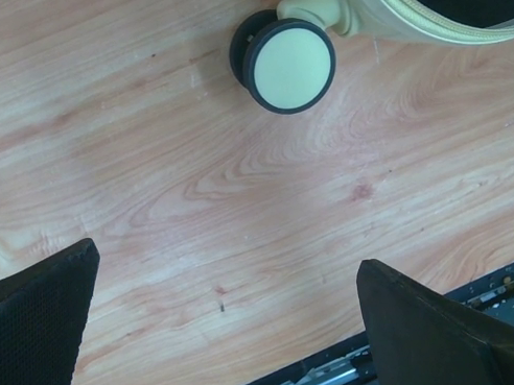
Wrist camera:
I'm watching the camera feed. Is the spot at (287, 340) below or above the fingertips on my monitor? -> In the 2D image, the spot at (287, 340) is below the fingertips.
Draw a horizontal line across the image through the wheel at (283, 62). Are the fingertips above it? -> No.
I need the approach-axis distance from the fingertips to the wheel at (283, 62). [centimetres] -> The wheel at (283, 62) lies ahead of the gripper tips, along the gripper axis, by 14.5 cm.
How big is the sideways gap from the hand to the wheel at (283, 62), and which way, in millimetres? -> The left/right displacement of the wheel at (283, 62) relative to the tool tip is 29 mm to the right.
